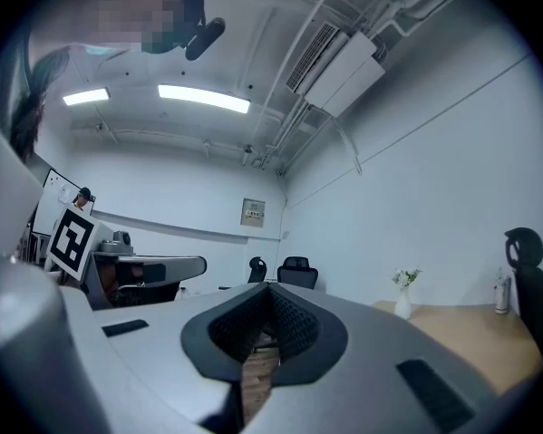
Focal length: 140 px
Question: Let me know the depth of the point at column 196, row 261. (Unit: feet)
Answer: 0.5ft

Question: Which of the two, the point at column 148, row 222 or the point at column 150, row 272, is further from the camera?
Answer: The point at column 148, row 222

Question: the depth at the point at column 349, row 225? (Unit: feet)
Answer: 4.6ft

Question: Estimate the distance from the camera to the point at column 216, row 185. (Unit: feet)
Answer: 8.3ft

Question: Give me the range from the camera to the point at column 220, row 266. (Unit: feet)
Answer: 7.7ft

